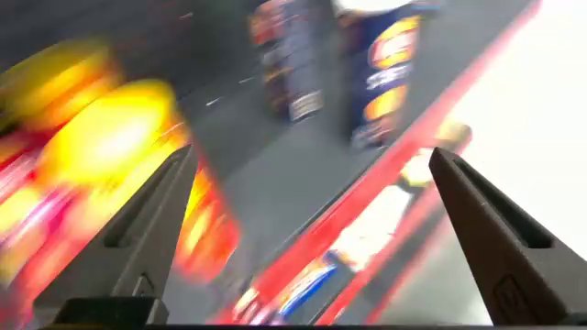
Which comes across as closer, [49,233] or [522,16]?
[49,233]

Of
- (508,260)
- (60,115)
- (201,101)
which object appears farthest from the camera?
(201,101)

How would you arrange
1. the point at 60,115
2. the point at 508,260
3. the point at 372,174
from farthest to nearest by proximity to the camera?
1. the point at 372,174
2. the point at 60,115
3. the point at 508,260

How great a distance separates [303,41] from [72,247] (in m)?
0.373

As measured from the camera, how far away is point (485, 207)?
0.296 ft

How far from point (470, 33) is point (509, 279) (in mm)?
658

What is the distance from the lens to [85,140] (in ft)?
0.661

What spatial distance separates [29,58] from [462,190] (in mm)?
459

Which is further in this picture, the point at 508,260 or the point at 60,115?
the point at 60,115

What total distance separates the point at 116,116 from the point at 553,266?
0.796 feet

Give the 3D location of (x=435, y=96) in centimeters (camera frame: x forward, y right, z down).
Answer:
(47.8, 22.9, -12.0)

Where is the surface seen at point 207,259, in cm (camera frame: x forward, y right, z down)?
(33.9, -9.6, 10.0)

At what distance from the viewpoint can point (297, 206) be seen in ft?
1.271

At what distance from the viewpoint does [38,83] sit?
27.9 cm

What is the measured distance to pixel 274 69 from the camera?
43.7cm

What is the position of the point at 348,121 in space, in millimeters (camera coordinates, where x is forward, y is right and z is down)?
(470, 87, -78)

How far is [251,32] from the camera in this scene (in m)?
0.518

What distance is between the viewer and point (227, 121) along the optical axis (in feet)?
1.699

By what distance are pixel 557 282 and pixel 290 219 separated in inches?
12.49

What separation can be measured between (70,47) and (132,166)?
19.9 centimetres

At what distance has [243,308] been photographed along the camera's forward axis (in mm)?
327

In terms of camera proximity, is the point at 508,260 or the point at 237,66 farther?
the point at 237,66

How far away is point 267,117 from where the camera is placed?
0.508 m
